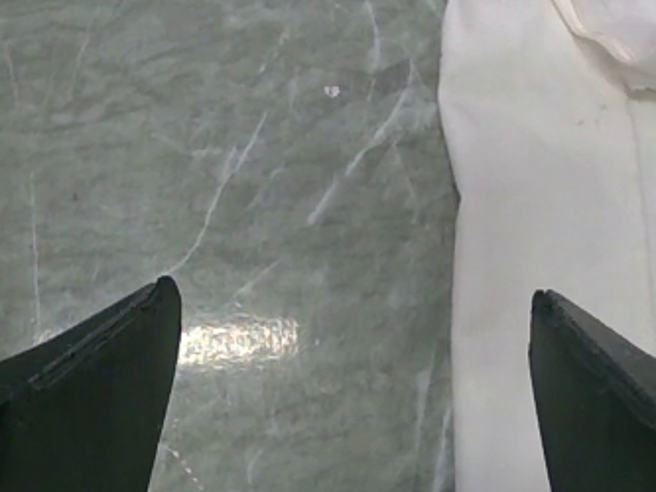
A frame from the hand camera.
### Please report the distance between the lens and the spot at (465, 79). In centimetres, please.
The distance between the lens and the spot at (465, 79) is 37.5 cm.

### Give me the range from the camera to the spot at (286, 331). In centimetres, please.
From where the picture was taken, the spot at (286, 331) is about 34.6 cm away.

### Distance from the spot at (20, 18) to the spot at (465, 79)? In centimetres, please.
The vector from the spot at (465, 79) to the spot at (20, 18) has a length of 21.6 cm.

